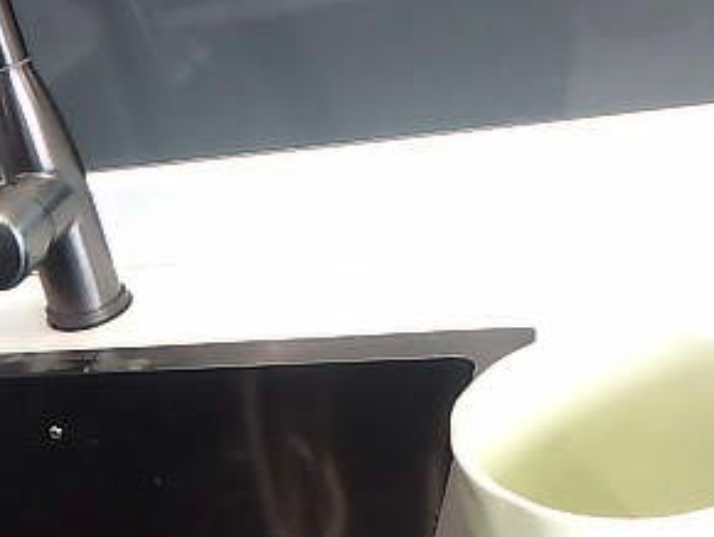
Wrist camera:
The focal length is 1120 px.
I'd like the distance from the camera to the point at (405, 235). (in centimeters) 62.1 cm
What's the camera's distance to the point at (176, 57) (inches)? 24.5 in
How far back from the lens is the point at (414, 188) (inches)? 23.9 in
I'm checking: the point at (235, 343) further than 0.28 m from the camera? yes
